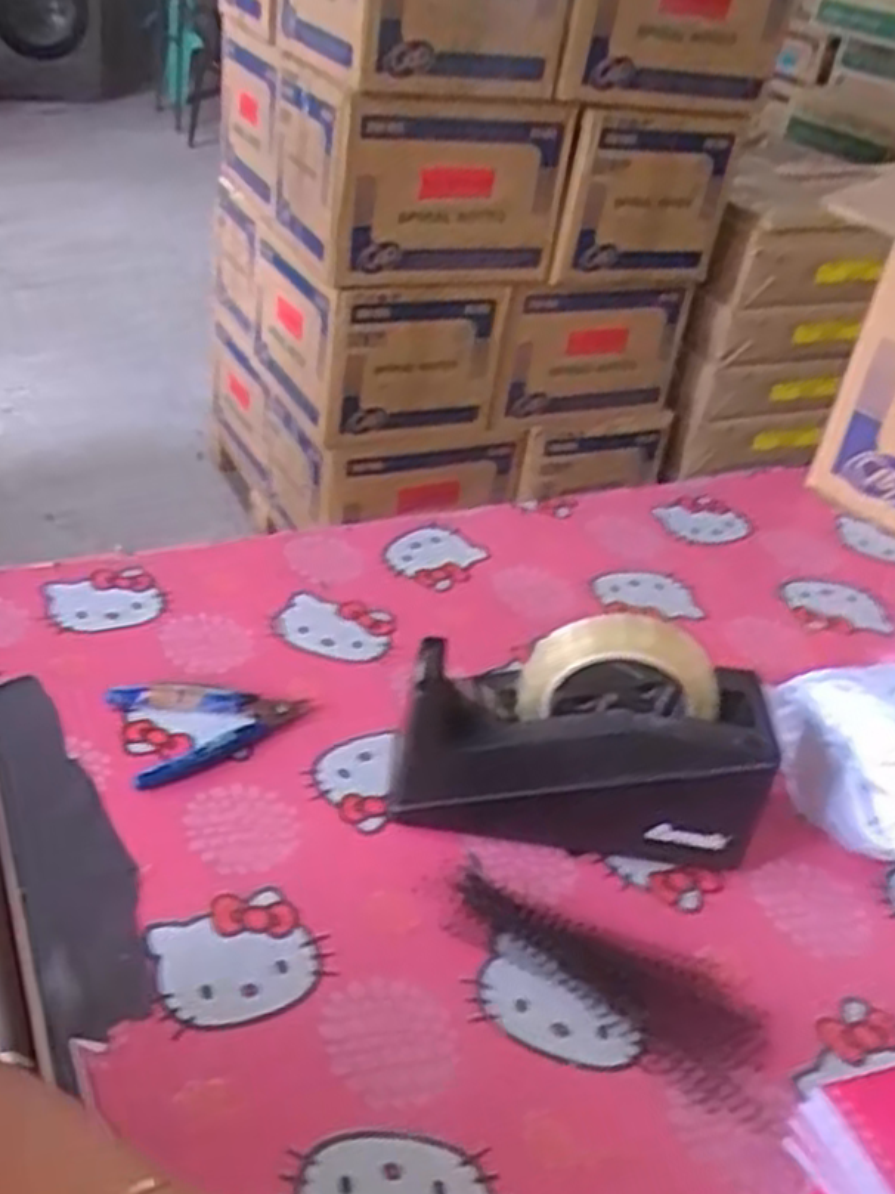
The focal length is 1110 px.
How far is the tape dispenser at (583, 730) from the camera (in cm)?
61.1
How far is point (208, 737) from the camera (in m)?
0.659
